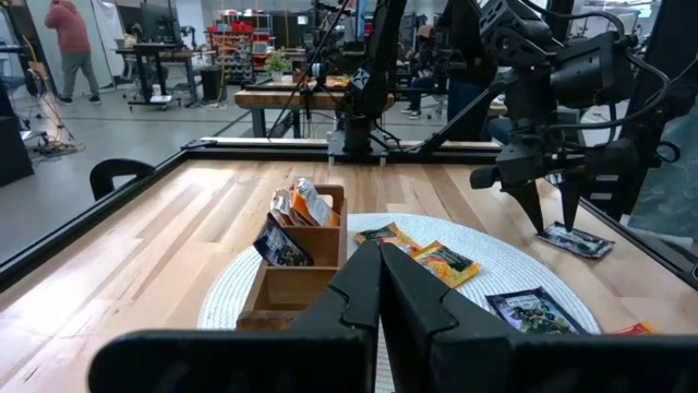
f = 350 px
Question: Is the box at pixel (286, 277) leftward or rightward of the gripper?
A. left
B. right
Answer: A. left

